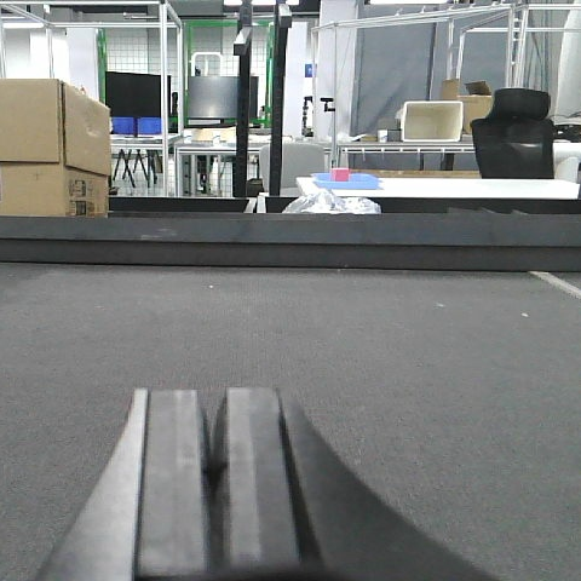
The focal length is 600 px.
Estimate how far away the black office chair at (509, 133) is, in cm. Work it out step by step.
Physical size ≈ 36.8 cm
Opposite edges: (472, 133), (554, 133)
Apparent size = 554 − 472 = 82 px
Distance from the camera = focal length × physical size / apparent size = 600 × 36.8 / 82 = 269.3 cm
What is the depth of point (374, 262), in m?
0.923
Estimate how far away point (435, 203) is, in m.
1.782
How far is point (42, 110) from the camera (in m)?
0.938
